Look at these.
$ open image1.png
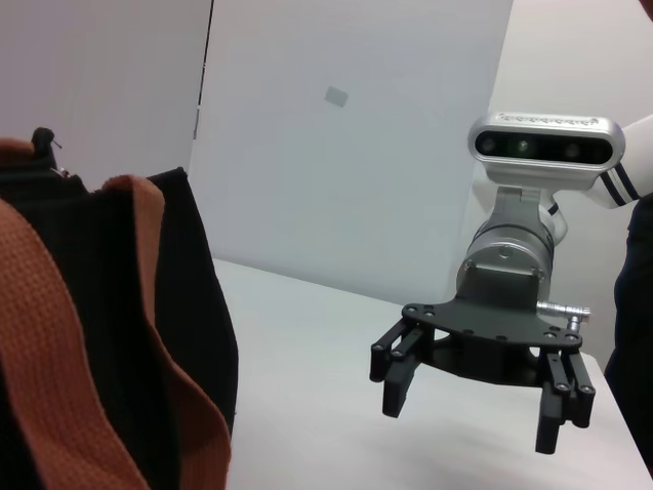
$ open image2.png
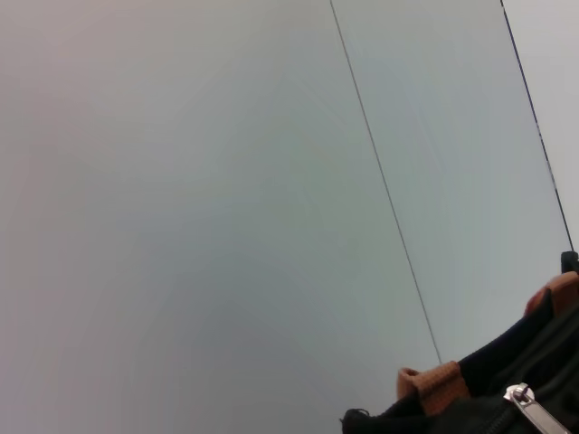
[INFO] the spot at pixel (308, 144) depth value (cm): 46.8
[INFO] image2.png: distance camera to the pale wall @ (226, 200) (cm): 40.1
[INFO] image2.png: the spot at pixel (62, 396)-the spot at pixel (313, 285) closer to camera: spot at pixel (62, 396)
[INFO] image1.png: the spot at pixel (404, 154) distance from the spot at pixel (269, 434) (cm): 53.4
